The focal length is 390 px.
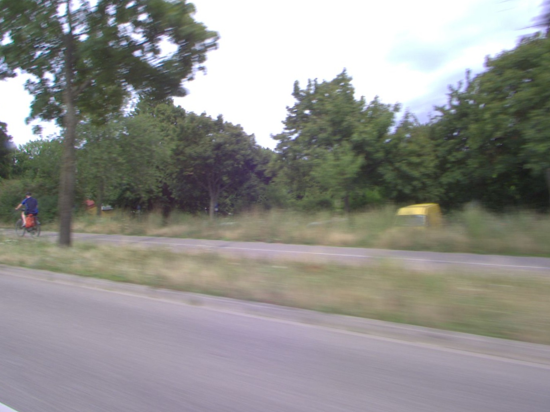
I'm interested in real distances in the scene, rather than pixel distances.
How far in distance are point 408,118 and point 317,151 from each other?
7.03m

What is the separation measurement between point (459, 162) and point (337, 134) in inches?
393

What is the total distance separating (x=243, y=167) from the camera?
126 ft

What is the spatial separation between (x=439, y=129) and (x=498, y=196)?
604cm

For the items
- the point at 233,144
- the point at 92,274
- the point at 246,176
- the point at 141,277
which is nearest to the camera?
the point at 141,277

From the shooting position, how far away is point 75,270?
26.3 ft

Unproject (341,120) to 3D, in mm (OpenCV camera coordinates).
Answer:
(4187, -5163, 24929)

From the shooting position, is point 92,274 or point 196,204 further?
point 196,204

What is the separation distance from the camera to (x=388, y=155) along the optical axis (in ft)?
92.5

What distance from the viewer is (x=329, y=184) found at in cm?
1661

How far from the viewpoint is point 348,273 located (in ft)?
23.6

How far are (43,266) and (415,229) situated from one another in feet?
31.9

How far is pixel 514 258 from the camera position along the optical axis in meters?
9.52

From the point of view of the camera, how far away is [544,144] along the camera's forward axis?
19.1 m

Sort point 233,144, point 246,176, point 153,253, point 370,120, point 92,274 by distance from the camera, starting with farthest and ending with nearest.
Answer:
point 246,176 > point 233,144 > point 370,120 > point 153,253 > point 92,274

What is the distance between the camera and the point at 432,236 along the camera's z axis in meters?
11.1

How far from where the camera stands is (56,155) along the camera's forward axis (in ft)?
76.6

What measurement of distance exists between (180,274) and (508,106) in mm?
20432

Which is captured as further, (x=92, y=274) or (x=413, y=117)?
(x=413, y=117)

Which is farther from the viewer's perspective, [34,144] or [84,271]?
[34,144]

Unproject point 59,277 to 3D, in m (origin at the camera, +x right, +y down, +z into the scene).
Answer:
(-4.45, 1.43, 7.96)

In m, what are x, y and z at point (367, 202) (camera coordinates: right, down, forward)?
(7.72, -0.27, 33.49)

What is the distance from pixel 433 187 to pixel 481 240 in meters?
20.0
